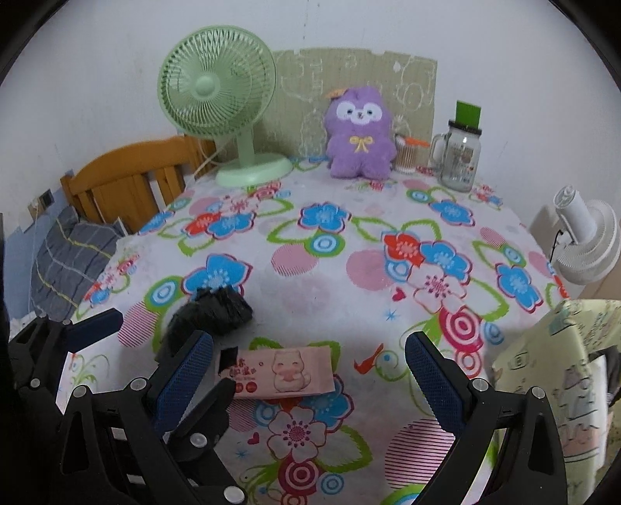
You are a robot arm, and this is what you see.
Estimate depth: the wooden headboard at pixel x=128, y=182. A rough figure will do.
I'd say 63 centimetres.
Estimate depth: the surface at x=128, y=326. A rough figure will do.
I'd say 20 centimetres.
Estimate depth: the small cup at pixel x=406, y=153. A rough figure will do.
I'd say 44 centimetres.
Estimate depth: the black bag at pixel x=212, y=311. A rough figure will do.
I'd say 18 centimetres.
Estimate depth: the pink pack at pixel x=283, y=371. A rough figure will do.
I'd say 16 centimetres.
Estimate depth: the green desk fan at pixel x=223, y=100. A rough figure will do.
I'd say 29 centimetres.
